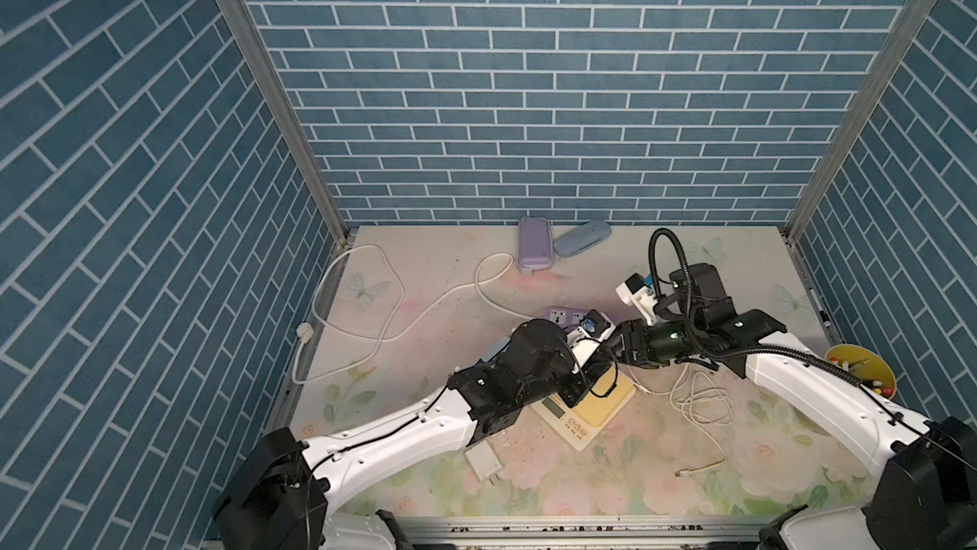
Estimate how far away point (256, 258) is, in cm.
92.3
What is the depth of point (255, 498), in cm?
43.1
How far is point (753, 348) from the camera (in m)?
0.574
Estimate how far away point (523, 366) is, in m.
0.588
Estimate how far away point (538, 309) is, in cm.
108.2
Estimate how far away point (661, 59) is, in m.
0.925
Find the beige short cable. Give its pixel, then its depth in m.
(719, 463), 0.856 m
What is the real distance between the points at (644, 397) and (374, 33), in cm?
86.3
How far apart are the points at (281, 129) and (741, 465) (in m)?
1.133
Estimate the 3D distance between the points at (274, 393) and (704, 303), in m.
0.881
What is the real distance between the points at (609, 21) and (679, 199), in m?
0.480
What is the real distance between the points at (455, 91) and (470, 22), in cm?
14.2
